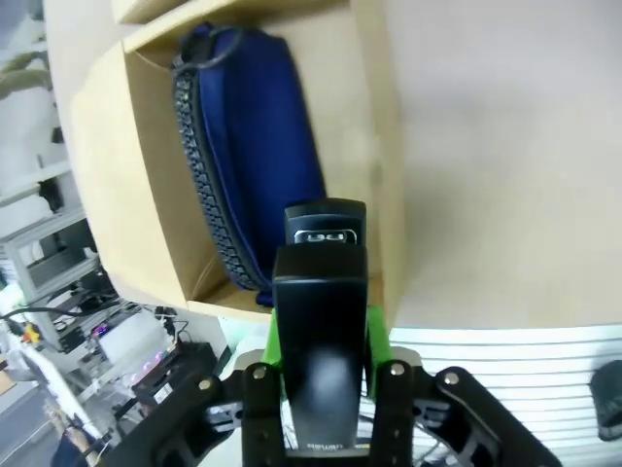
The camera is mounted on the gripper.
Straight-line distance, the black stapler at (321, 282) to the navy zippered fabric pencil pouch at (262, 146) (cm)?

17.4 cm

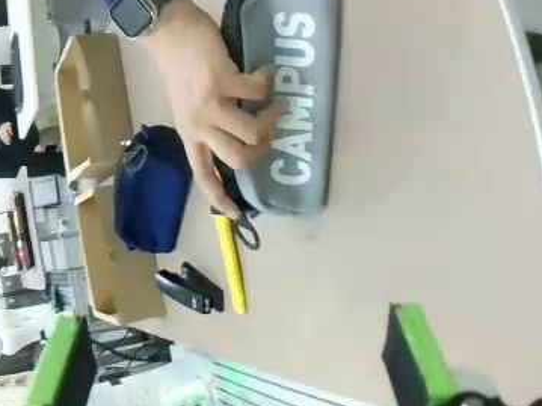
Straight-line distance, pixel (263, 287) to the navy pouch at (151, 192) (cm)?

22.9 cm

